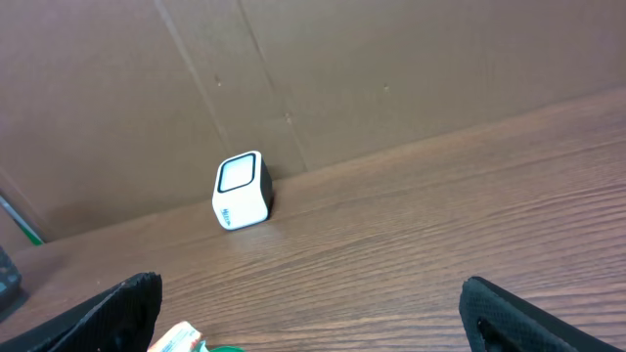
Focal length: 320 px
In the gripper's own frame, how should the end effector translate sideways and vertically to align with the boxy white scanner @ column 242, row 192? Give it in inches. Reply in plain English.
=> To line the gripper up with the boxy white scanner @ column 242, row 192 in its own frame, it should move 4.5 inches to the left and 6.8 inches down.
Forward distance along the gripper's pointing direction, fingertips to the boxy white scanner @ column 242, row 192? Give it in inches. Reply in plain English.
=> Moving straight along its axis, the tool tip reaches the level of the boxy white scanner @ column 242, row 192 after 15.4 inches.
